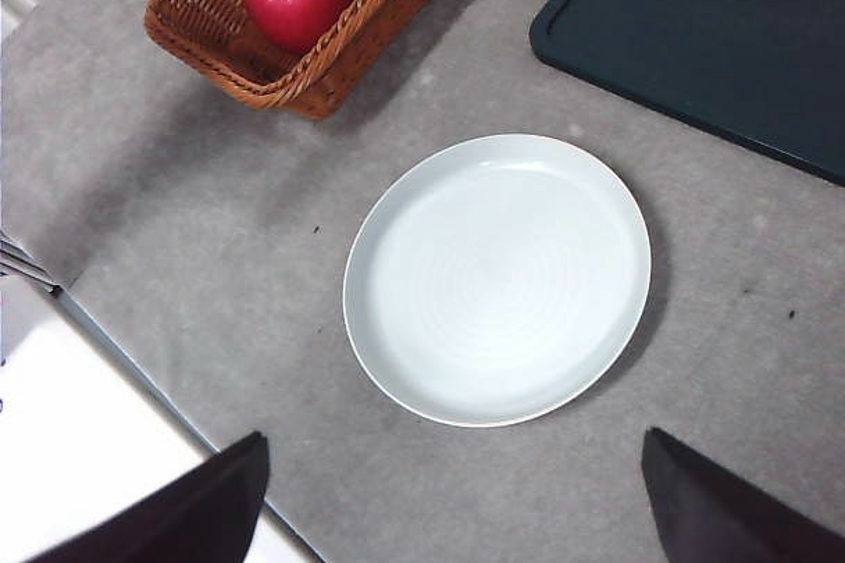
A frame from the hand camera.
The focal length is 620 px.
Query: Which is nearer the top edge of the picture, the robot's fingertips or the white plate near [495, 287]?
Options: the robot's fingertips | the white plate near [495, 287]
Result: the white plate near [495, 287]
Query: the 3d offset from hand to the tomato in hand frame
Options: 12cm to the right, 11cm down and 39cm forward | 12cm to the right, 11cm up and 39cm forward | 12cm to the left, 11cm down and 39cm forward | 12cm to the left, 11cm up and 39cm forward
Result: 12cm to the left, 11cm up and 39cm forward
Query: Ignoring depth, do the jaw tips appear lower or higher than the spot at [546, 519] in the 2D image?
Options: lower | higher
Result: higher
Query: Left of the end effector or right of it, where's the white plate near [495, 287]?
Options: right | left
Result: right
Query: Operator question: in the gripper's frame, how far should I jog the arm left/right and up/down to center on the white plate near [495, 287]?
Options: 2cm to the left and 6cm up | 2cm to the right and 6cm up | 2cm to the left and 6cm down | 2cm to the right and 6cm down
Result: 2cm to the right and 6cm down
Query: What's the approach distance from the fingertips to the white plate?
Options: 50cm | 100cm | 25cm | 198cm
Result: 25cm
